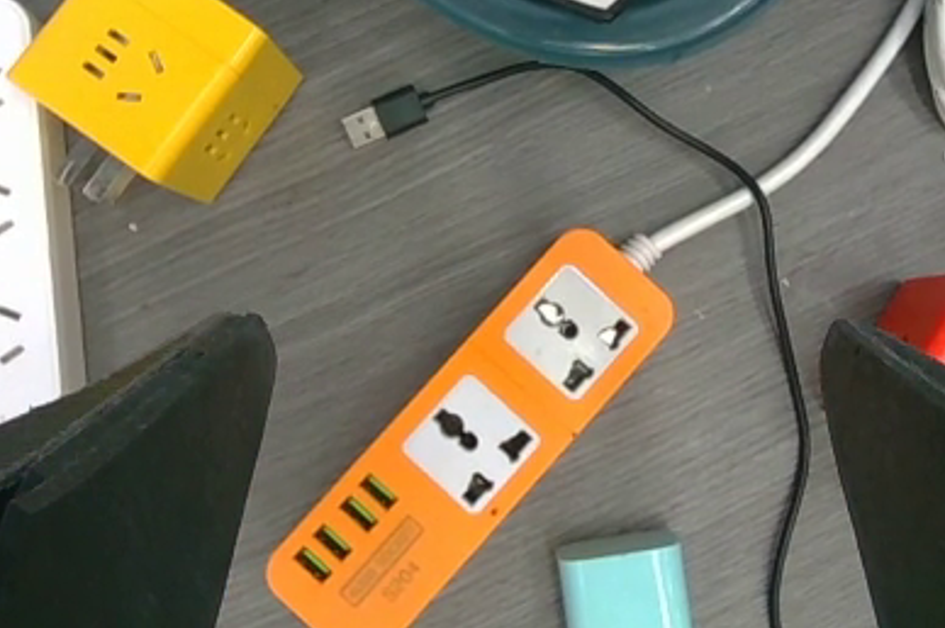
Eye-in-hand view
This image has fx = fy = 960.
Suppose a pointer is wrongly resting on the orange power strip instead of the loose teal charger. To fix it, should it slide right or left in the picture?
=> right
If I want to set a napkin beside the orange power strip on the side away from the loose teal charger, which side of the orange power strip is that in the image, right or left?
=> left
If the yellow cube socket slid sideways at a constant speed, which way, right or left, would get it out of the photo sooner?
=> left
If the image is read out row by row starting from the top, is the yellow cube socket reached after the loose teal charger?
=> no
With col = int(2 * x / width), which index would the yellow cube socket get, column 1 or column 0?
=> column 0
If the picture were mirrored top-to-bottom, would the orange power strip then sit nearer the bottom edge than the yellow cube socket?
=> no
